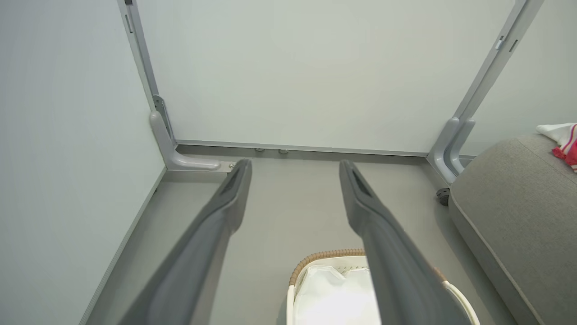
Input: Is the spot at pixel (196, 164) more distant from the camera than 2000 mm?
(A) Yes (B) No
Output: B
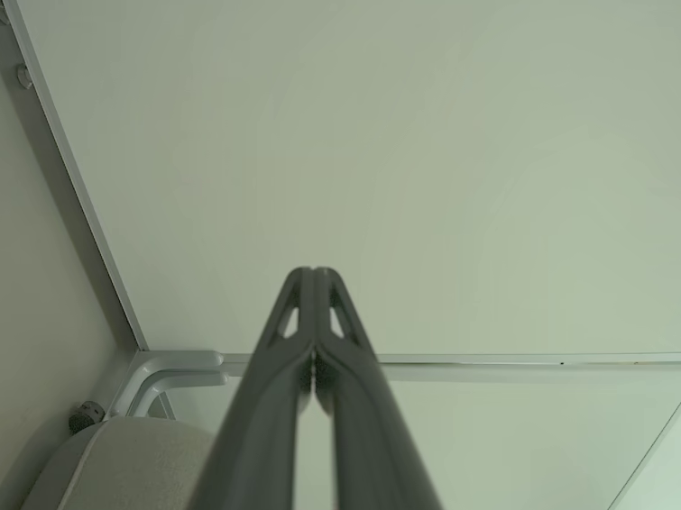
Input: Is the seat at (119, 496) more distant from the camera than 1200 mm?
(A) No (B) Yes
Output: A
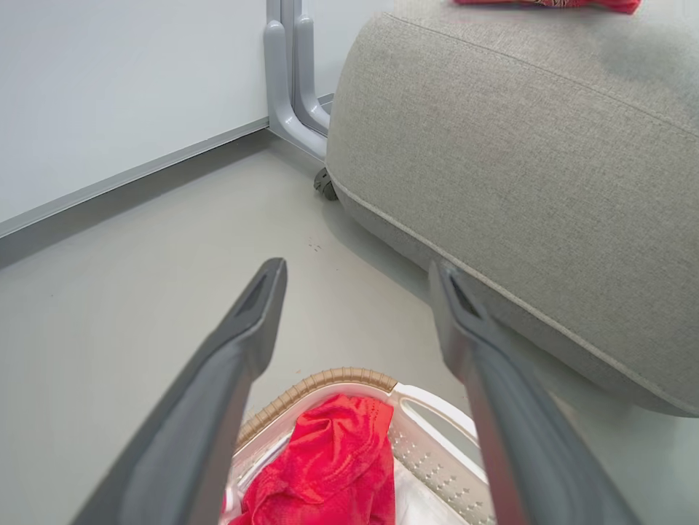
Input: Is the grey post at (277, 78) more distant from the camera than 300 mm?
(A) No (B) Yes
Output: B
